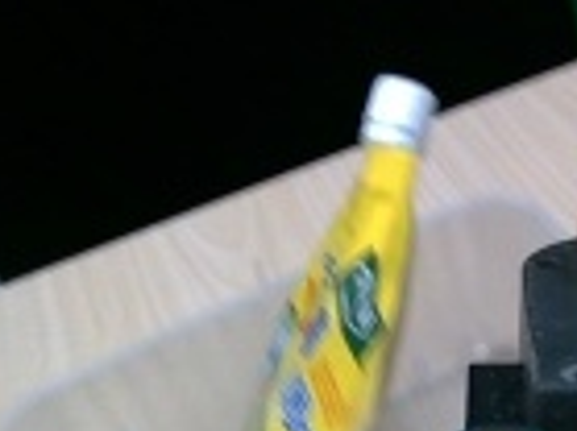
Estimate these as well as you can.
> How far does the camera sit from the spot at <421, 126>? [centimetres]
Around 28.6 cm
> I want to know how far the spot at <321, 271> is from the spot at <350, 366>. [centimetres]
Around 6.4 cm
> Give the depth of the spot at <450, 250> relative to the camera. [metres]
Around 0.403 m
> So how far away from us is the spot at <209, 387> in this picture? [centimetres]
Around 40.2 cm
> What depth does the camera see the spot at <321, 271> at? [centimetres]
Around 32.7 cm
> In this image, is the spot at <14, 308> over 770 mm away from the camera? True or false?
False
